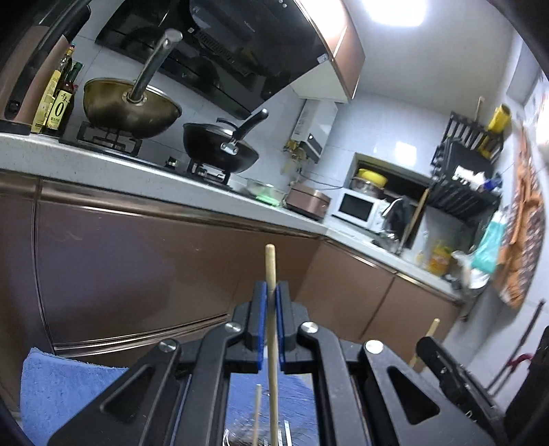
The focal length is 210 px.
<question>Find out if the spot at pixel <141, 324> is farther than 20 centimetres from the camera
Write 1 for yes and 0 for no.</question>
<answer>1</answer>
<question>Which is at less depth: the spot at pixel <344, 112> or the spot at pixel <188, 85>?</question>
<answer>The spot at pixel <188, 85>.</answer>
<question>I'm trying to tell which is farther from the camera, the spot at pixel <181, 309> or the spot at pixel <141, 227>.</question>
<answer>The spot at pixel <181, 309>.</answer>
